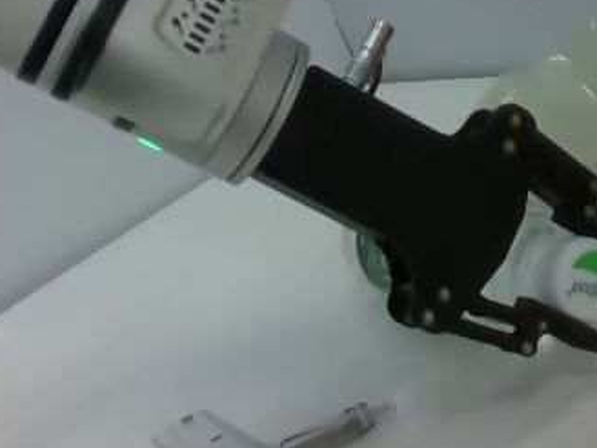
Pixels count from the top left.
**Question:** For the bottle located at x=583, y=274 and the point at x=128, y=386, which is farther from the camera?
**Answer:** The point at x=128, y=386.

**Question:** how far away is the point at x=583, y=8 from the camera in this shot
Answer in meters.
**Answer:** 0.729 meters.

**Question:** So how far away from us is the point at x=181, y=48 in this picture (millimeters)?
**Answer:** 327 millimeters.

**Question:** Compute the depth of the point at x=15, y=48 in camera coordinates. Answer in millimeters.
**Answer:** 330 millimeters.

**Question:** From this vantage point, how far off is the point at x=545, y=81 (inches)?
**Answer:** 24.7 inches.

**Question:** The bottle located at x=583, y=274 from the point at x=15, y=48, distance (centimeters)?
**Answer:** 22.4 centimeters.

